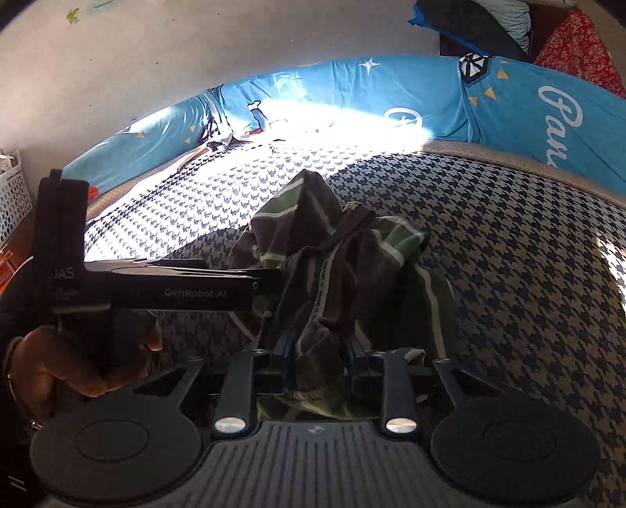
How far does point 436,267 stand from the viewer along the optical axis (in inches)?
10.35

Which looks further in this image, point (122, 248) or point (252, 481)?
point (122, 248)

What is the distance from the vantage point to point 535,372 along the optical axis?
0.527 feet

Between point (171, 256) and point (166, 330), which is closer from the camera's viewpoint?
point (166, 330)

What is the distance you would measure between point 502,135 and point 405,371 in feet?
1.534

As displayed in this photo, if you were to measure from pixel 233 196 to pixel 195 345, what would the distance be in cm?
28.5

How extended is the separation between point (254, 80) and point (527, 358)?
79.2 cm

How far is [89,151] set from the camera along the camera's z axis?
50.1 cm

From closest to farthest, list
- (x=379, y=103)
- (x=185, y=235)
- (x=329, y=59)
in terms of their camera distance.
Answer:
(x=185, y=235)
(x=379, y=103)
(x=329, y=59)

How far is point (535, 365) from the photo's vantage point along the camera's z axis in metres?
0.165

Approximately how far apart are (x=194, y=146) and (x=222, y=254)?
55.5 cm

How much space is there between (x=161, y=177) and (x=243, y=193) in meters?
0.314

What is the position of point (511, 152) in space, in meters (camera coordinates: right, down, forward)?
(0.318, -0.191, 0.364)

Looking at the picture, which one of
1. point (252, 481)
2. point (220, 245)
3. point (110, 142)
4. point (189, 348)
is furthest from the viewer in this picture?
point (110, 142)

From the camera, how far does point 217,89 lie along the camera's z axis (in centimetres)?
71.3

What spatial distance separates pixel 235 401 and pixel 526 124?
51.4cm

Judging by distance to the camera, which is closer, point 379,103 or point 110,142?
point 379,103

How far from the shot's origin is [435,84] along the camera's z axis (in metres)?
0.395

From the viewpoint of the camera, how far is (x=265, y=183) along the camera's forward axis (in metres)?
0.469

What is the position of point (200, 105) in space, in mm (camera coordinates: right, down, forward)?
(-329, -477, 693)

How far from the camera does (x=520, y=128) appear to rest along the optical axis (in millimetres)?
335

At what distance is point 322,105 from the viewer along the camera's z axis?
553mm

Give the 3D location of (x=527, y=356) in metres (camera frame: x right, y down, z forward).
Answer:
(0.163, 0.066, 0.173)
